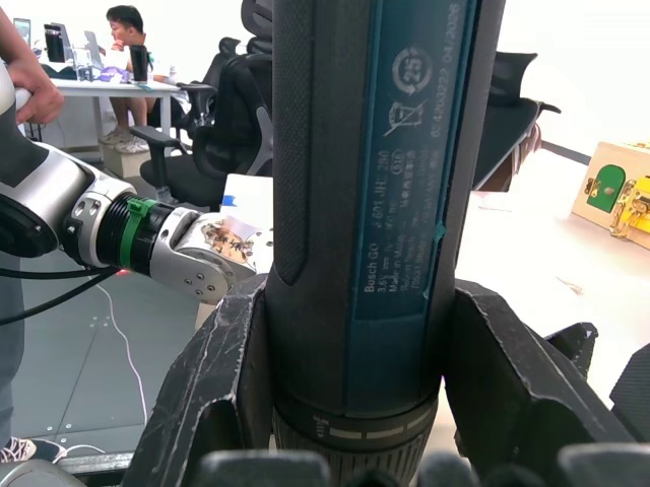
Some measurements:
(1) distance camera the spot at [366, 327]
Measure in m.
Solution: Roughly 0.067 meters.
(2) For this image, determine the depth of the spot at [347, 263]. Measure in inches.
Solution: I'd say 2.5 inches.
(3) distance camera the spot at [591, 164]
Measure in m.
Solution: Maybe 0.676 meters.
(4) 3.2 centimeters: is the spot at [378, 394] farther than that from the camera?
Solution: Yes
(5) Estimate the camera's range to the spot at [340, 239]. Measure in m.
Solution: Roughly 0.062 meters.
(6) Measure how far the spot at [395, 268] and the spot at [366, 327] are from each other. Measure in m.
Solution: ~0.011 meters
